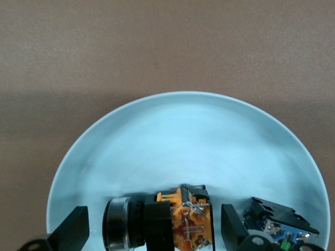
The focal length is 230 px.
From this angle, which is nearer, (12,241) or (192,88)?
(192,88)

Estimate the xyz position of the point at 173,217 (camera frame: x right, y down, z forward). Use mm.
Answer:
(3, 55, 135)

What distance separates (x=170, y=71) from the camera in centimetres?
14.9

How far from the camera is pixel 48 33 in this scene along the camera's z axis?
0.149 meters

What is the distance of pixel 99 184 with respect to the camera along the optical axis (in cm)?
16.1

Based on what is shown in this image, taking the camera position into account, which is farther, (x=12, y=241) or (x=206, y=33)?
(x=12, y=241)

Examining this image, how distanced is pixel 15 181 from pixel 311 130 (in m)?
0.216

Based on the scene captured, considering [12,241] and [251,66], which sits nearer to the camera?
[251,66]

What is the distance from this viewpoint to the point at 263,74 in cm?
14.7

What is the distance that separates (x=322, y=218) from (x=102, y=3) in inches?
7.82

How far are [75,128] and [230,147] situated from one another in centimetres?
10.9

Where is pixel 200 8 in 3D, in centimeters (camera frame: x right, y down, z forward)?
(2.1, -7.5, 14.2)

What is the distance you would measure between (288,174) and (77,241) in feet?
0.464

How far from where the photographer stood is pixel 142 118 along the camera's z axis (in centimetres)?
15.0

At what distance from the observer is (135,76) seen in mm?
151

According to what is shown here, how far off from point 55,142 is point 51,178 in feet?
0.095

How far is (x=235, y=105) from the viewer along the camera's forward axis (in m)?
0.136

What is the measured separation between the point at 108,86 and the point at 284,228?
144 mm

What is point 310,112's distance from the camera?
0.491ft

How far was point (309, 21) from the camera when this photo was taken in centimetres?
14.0

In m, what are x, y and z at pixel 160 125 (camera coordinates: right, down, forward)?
(-0.005, 0.000, 0.152)
